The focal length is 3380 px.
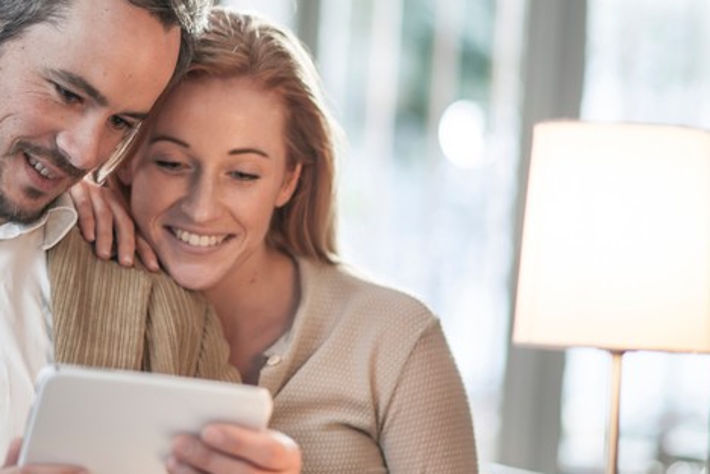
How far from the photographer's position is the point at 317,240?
473cm

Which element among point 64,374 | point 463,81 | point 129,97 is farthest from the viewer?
point 463,81

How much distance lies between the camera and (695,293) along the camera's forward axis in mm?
4630

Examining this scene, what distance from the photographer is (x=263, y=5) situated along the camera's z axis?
8.85 meters

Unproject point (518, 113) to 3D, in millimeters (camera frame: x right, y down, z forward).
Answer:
(459, -348, 9531)

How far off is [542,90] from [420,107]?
0.41 metres

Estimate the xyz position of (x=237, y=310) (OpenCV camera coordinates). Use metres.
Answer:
(-0.16, 0.10, 4.56)

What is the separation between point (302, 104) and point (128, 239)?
17.0 inches

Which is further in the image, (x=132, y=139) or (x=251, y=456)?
(x=132, y=139)

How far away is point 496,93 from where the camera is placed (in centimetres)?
961

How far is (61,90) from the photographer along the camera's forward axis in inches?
154

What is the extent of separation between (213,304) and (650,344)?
1.94ft

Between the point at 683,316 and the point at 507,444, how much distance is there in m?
4.84

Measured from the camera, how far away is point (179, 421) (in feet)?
9.25

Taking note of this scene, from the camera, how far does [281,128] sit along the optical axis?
4500mm

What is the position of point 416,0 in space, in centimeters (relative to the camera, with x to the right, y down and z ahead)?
(18, -68, 975)

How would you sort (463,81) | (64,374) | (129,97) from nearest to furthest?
(64,374)
(129,97)
(463,81)

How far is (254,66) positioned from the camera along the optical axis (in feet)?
14.6

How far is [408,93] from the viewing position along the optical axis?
9749 millimetres

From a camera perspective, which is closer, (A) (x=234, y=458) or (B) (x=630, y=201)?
(A) (x=234, y=458)

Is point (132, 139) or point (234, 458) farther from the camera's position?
point (132, 139)

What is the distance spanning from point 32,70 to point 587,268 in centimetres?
101

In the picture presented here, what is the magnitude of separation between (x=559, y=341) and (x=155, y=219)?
2.02 ft
